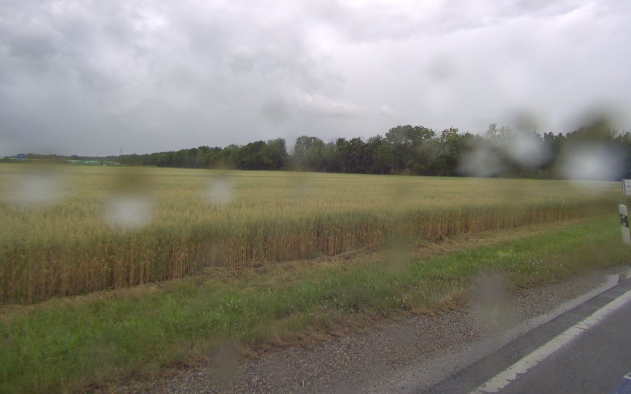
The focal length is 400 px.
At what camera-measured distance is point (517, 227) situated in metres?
13.9

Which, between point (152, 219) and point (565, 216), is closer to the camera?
point (152, 219)

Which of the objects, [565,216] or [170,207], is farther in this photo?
[565,216]

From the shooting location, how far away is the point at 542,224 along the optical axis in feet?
50.0

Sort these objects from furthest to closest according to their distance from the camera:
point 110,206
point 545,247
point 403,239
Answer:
point 403,239
point 110,206
point 545,247

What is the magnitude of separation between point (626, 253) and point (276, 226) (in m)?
6.68

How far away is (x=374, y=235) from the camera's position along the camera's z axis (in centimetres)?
973

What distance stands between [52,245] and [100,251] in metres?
0.65

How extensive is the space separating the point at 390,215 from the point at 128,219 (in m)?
6.08

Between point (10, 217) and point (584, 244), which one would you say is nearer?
point (10, 217)

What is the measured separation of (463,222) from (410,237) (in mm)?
2941

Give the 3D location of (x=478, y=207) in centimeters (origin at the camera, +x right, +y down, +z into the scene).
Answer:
(548, 35, 1338)

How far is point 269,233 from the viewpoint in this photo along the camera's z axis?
8031mm

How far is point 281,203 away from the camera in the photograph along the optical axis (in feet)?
36.6

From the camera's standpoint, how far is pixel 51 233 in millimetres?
6060

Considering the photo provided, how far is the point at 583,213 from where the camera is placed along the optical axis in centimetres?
1903

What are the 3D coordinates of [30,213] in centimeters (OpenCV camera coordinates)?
(-521, 29, 733)

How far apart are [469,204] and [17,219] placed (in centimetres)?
1168

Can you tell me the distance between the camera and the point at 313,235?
880 cm

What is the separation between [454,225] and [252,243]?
687 cm

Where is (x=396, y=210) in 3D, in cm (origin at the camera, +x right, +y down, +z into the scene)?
(217, 33, 1070)

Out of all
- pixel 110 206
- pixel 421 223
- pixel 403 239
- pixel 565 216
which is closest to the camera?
pixel 110 206

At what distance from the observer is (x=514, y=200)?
15.0 m
